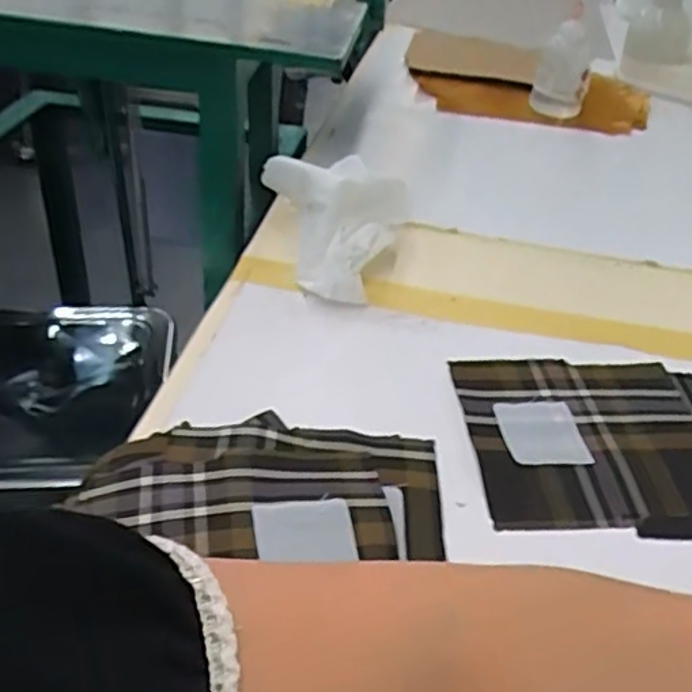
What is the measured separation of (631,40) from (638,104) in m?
0.155

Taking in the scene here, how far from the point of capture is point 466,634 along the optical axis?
25.2cm

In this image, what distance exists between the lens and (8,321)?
93.1 cm

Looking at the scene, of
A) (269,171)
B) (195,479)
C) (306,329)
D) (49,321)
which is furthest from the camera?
(49,321)

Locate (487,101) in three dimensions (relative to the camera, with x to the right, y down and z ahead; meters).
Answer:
(0.197, -0.341, 1.046)

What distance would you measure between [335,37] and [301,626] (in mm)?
922

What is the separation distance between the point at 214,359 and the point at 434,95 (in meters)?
0.634

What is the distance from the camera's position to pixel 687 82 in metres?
1.091

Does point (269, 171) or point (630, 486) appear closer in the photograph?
point (630, 486)

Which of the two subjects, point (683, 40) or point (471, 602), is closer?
point (471, 602)

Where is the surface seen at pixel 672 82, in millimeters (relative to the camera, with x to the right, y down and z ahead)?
(485, -392, 1105)

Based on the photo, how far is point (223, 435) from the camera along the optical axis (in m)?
0.476

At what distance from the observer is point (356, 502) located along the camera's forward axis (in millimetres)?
441

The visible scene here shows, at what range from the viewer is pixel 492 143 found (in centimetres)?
93.9

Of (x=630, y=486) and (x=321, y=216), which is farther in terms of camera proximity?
(x=321, y=216)

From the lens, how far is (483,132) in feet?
3.096

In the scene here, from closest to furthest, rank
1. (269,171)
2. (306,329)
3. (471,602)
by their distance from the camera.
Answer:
(471,602) < (306,329) < (269,171)

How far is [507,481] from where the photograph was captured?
475 millimetres

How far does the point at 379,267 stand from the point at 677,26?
76.9 cm

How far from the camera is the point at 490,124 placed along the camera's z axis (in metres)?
0.956

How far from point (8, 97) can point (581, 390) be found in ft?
3.523

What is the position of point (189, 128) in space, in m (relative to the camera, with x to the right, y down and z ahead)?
(-0.241, -0.336, 1.173)

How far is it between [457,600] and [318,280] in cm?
37.8
